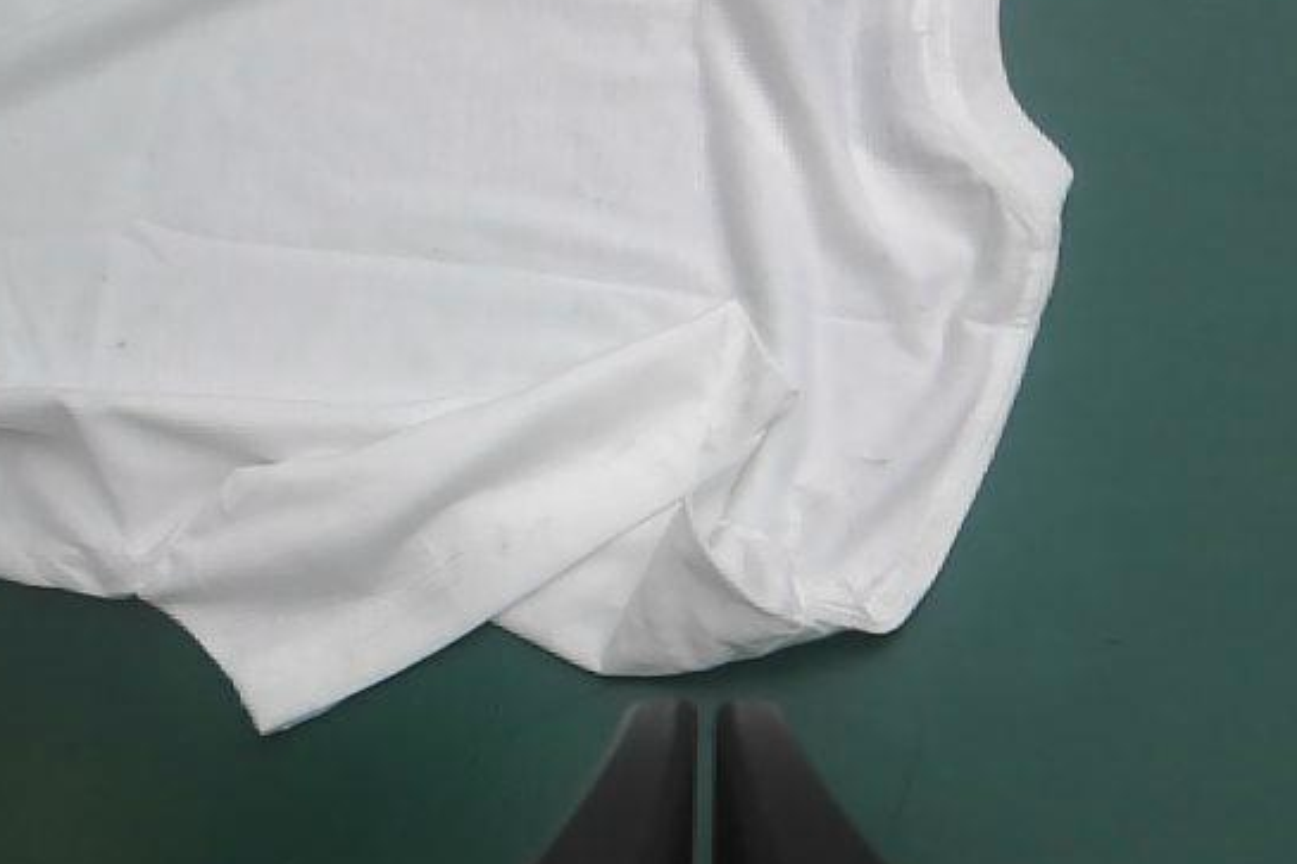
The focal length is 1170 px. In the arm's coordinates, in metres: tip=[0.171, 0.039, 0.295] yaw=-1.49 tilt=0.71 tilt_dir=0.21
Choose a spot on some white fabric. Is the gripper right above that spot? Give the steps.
White fabric: pixel (393, 305)
Going straight down, the gripper lands at: (768, 855)
Error right in the image ≈ -0.122 m
Error up in the image ≈ 0.168 m
Image right, in the arm's axes = (cos(yaw), sin(yaw)) = (cos(-1.49), sin(-1.49)) = (0.081, -0.997)
Image up, in the arm's axes = (-sin(yaw), cos(yaw)) = (0.997, 0.081)
Move = error right × image right + error up × image up = -0.122 × (0.081, -0.997) + 0.168 × (0.997, 0.081) = (0.158, 0.135) m
Goal = tip + move = (0.171, 0.039) + (0.158, 0.135) = (0.329, 0.174) m
Distance to move = √(0.158² + 0.135²) = 0.208 m
Lined up (within 0.02 m)? 0.208 ≥ 0.02, so no
